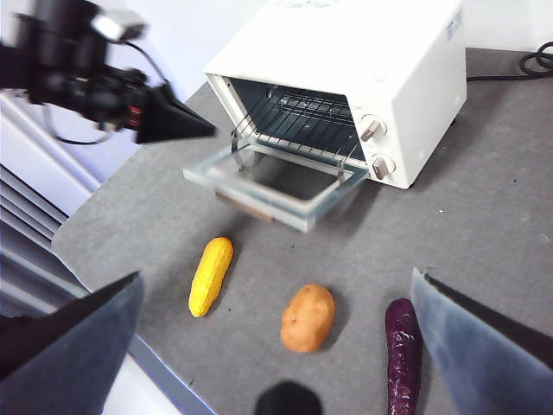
The distance from the camera to the eggplant is 17.9 in.
The gripper is lined up with the potato once it moves 1.3 in to the right and 9.3 in down.
Only counting the approach direction, the potato is forward of the fingertip plane by 11.6 in.
As shown by the wrist cam, the gripper reaches the eggplant in aim by moving down.
With the gripper as reference, the eggplant sits to the right.
